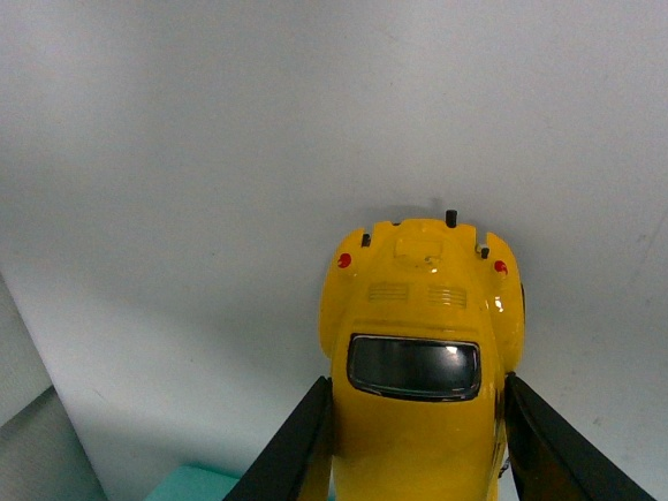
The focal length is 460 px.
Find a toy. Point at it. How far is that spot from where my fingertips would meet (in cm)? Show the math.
Where the fingertips would meet: pixel (408, 380), depth ~ 10.2 cm
Toy: pixel (423, 310), depth ~ 8.6 cm
Ahead = object depth - fingertip depth = 8.6 - 10.2 = -1.6 cm
Right of the fingertips ~ 0.1 cm
Down from the fingertips ~ -1.6 cm
Straight-line distance = sqrt(ahead**2 + right**2 + down**2) = sqrt((-1.6)**2 + 0.1**2 + (-1.6)**2) = 2.3 cm
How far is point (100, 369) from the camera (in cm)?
18.9
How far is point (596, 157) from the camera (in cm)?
9.5
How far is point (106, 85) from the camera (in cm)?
12.0
